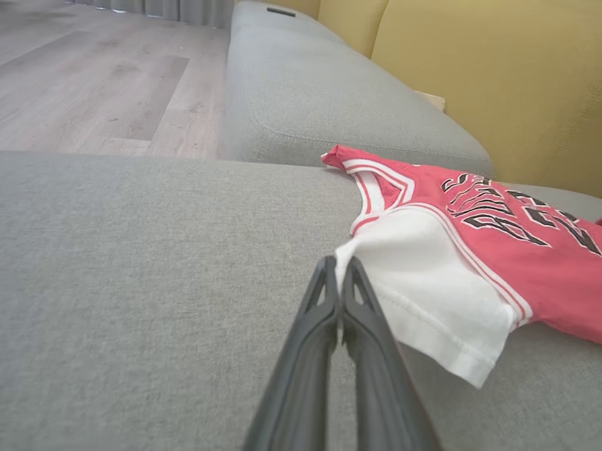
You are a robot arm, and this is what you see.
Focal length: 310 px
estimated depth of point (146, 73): 1672mm
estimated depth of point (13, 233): 208mm
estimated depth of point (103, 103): 1294mm
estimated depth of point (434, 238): 153mm
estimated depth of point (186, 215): 245mm
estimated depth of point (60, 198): 245mm
